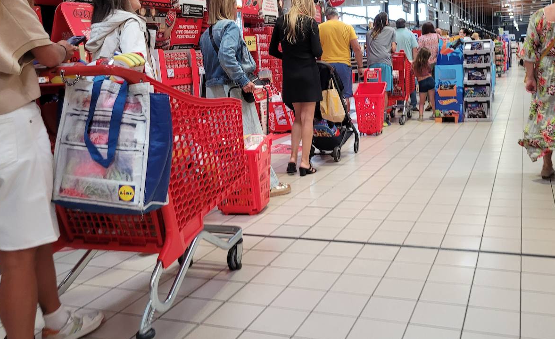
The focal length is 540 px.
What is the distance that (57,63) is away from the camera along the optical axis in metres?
1.95

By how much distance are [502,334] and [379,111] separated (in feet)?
18.5

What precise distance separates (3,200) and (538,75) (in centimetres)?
415

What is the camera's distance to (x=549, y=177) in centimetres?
470

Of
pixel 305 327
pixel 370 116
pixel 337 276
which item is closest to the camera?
pixel 305 327

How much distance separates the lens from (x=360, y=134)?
26.0ft

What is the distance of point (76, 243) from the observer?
2.30 m

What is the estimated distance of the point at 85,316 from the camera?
2415 millimetres

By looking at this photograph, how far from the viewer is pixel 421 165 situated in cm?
561

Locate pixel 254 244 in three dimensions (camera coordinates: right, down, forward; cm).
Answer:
(-14, 48, 349)

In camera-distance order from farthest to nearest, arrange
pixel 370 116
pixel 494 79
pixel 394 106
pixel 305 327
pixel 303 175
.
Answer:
pixel 494 79 > pixel 394 106 > pixel 370 116 > pixel 303 175 > pixel 305 327

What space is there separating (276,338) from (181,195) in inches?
28.3

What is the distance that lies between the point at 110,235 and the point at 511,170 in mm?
4108

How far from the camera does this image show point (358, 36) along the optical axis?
17.1 m

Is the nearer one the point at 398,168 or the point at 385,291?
the point at 385,291

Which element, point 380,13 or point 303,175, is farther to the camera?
point 380,13

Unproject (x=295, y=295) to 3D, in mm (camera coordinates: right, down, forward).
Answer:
(89, 621, 2682)

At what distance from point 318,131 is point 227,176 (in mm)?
3436

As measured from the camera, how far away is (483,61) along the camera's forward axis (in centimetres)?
853

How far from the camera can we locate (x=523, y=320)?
7.44 ft

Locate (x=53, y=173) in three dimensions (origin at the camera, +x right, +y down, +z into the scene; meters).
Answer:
(-0.81, 0.01, 2.00)

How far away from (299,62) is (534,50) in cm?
203
